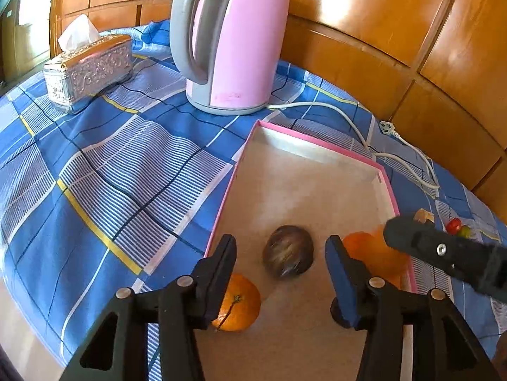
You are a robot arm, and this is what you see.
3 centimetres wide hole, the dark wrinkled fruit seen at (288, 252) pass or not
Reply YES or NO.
NO
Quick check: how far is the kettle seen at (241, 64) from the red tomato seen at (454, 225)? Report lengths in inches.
Close to 16.8 inches.
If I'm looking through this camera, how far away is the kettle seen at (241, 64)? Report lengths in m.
Depth: 0.253 metres.
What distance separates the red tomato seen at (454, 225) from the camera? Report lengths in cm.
Maybe 28.2 centimetres.
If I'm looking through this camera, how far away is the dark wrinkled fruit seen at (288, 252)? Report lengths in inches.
I'd say 6.2 inches.
